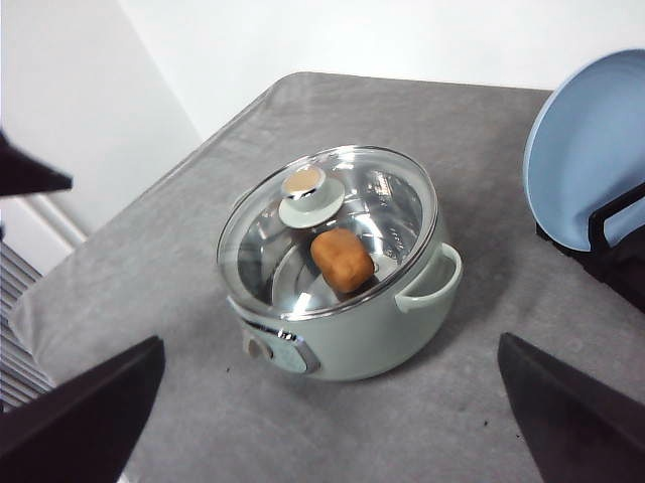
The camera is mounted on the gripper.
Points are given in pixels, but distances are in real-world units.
<question>The point at <219, 157> and the point at <157, 303>: distance? Answer in a sentence.</question>
<answer>distance from the point at <219, 157> to the point at <157, 303> is roughly 360 mm</answer>
<question>How far does the camera sit from the point at <179, 341>? Answer in a sentence.</question>
<answer>The depth of the point at <179, 341> is 614 mm.</answer>
<question>How far back from the lens is the point at <362, 79>? Answer in a sentence.</question>
<answer>The distance from the camera to the point at <362, 79> is 954 mm.</answer>
<question>Which object has the greater depth, the point at <270, 148> or the point at <587, 117>? Answer in a sentence.</question>
<answer>As for the point at <270, 148> and the point at <587, 117>, the farther away is the point at <270, 148>.</answer>
<question>In this picture, how far from the camera is the point at <72, 221>? Answer in a sentence.</question>
<answer>Measured from the camera, the point at <72, 221> is 1520 mm away.</answer>
<question>Find the depth of the point at <219, 157>. Answer in a sentence.</question>
<answer>The z-distance from the camera to the point at <219, 157> is 926 mm.</answer>
<question>How far away does the point at <157, 303> sit from the point where this was shot? Answer in a sentence.</question>
<answer>Along the camera's viewing axis, the point at <157, 303> is 681 mm out.</answer>
